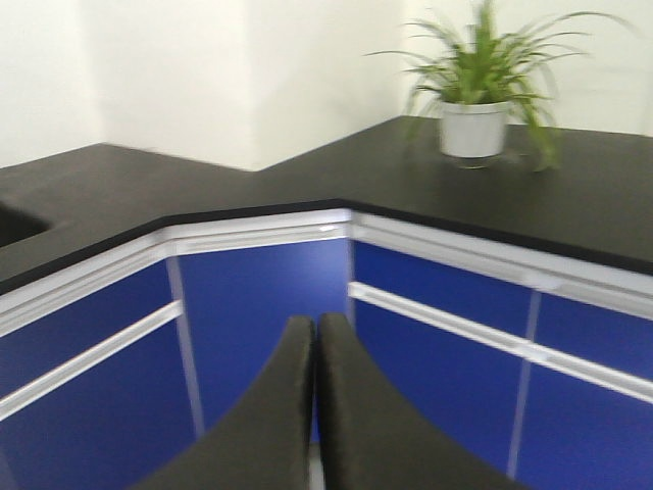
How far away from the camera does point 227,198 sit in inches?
42.57

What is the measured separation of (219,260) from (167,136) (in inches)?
20.10

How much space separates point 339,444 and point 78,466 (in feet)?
3.604

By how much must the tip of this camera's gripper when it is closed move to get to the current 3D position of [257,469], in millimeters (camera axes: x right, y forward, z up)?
(-7, -59, 0)

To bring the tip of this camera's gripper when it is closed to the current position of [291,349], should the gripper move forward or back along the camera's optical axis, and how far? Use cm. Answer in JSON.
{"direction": "back", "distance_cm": 2.2}

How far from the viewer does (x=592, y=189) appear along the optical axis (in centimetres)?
94.7

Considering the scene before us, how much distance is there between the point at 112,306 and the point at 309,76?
734 mm

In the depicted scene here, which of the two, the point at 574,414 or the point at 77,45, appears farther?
the point at 77,45

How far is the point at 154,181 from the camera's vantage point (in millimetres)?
1233

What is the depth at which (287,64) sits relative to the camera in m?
1.224

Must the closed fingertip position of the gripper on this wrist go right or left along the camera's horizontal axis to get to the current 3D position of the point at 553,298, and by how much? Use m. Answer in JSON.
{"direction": "right", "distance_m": 0.367}

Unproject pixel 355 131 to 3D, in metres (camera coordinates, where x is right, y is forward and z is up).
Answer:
(0.122, 1.503, 0.272)

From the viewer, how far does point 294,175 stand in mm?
1183

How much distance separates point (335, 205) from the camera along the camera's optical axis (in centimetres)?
104.0

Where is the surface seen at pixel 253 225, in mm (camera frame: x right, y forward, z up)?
(-127, 1043, -6)

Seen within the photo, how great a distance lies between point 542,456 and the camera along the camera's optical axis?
0.894 m

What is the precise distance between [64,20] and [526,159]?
4.278ft

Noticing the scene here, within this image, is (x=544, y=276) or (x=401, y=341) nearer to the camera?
(x=544, y=276)

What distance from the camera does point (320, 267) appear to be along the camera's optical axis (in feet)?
3.585

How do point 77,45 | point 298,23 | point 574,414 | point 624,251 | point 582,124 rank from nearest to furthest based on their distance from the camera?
point 624,251 < point 574,414 < point 298,23 < point 582,124 < point 77,45

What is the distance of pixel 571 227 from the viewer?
0.828m

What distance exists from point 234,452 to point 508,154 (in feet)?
3.917

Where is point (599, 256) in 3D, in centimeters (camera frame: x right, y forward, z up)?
(40.4, 72.0, -4.9)

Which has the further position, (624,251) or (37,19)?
(37,19)

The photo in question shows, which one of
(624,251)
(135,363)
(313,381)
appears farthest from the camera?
(135,363)

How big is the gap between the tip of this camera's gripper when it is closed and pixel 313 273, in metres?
0.979

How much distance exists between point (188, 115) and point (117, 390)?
689 mm
